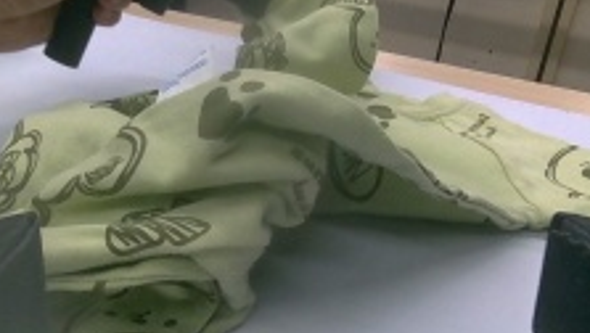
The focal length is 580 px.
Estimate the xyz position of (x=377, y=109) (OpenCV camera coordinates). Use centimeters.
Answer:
(5.1, -3.6, 37.4)

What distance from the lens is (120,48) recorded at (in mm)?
494

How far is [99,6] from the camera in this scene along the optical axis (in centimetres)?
34.6

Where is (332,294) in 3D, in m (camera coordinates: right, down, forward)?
(0.015, 0.053, 0.238)

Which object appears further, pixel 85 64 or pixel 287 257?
pixel 85 64

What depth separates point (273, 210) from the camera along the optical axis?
0.203 meters

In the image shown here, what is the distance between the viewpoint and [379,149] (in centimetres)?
20.3

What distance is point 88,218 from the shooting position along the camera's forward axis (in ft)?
0.656

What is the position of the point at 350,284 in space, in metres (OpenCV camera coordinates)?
(0.023, 0.050, 0.245)

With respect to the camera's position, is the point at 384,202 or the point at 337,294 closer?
the point at 337,294

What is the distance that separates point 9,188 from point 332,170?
0.150m

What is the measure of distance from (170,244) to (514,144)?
0.249 m

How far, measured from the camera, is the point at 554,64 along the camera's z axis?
1.446 meters

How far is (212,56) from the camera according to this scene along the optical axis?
481 millimetres

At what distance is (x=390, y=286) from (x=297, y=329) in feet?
0.157

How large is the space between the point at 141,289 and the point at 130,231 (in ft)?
0.157

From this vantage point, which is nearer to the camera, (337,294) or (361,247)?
(337,294)

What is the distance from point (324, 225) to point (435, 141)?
101 mm

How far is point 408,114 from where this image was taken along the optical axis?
14.71 inches

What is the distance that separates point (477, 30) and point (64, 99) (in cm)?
126.5

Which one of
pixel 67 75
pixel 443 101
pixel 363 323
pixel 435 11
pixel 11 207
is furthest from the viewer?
pixel 435 11

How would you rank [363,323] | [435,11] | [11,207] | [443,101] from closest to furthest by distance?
[363,323], [11,207], [443,101], [435,11]

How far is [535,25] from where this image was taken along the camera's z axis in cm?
142.2
